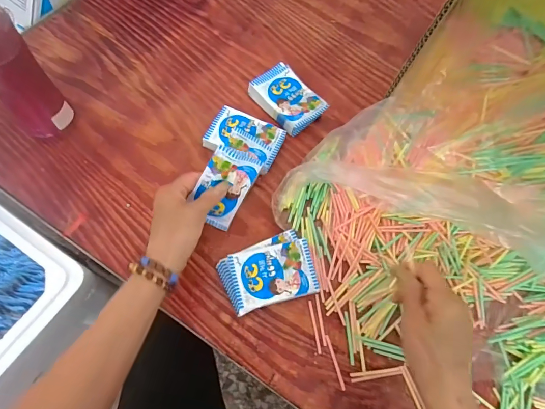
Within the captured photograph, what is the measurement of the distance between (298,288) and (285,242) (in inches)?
2.35

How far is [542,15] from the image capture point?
1.519 ft

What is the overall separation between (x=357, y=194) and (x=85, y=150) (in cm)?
39.9

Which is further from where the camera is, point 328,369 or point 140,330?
point 328,369

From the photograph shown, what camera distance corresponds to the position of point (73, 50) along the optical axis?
0.57 meters

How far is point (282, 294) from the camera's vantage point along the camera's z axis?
430 mm

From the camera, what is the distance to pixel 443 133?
1.565 ft

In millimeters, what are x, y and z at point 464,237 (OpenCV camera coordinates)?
(257, 44, 470)

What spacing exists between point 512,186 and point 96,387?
1.710 ft

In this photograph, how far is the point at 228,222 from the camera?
44.8 cm

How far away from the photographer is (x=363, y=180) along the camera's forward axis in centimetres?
43.8

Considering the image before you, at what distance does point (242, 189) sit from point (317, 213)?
0.12 m

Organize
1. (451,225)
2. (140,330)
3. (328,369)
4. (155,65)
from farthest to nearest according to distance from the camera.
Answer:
(155,65) → (451,225) → (328,369) → (140,330)

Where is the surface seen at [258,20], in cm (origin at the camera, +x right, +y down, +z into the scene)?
(-2.6, -33.4, 62.8)

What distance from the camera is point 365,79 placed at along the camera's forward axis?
0.60 metres

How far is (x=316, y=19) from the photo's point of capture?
63.8cm

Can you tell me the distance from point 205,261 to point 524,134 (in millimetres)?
451

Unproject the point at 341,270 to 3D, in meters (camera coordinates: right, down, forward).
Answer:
(0.091, 0.087, 0.460)

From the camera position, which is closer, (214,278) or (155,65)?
(214,278)

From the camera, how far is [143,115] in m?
0.53

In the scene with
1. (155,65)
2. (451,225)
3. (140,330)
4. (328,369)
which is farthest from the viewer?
(155,65)

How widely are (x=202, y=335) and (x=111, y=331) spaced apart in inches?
5.00

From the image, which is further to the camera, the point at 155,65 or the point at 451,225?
the point at 155,65
